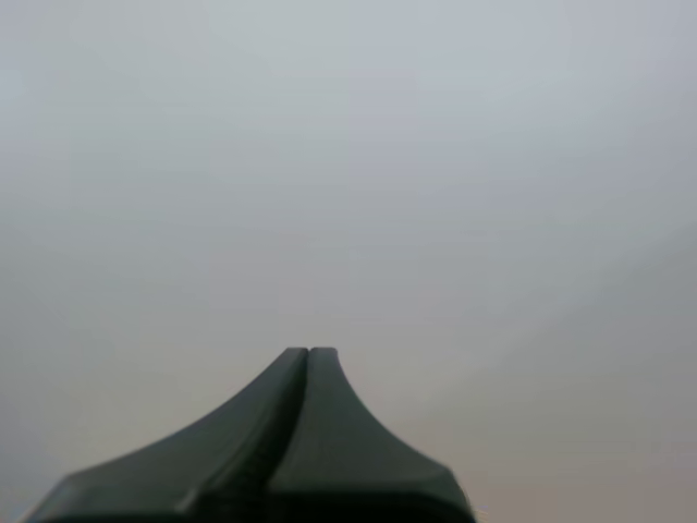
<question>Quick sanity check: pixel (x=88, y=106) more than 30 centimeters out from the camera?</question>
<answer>Yes.</answer>
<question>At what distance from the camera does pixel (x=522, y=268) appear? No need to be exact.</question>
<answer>Measured from the camera, pixel (x=522, y=268) is 45 centimeters away.</answer>
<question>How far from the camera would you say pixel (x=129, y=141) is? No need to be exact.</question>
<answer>Pixel (x=129, y=141) is at a depth of 46 centimeters.</answer>
